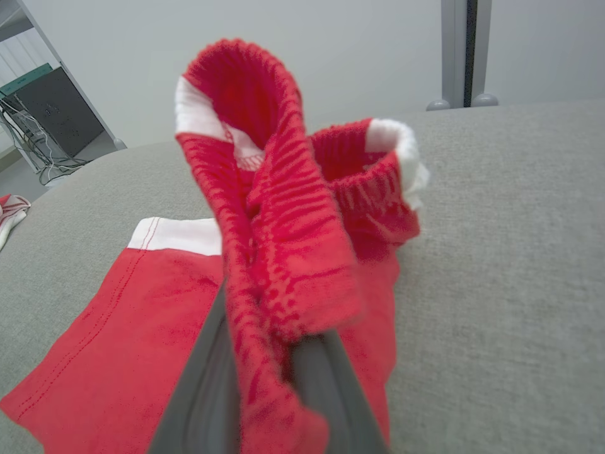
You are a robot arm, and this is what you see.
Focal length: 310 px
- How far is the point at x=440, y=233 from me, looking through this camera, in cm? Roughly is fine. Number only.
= 18
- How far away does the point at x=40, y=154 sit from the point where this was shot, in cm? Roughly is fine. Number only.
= 158
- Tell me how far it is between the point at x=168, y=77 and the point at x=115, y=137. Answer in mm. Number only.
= 394
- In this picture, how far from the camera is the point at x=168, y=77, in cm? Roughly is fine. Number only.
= 71
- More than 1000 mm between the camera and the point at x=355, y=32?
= no
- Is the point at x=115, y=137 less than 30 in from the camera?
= no
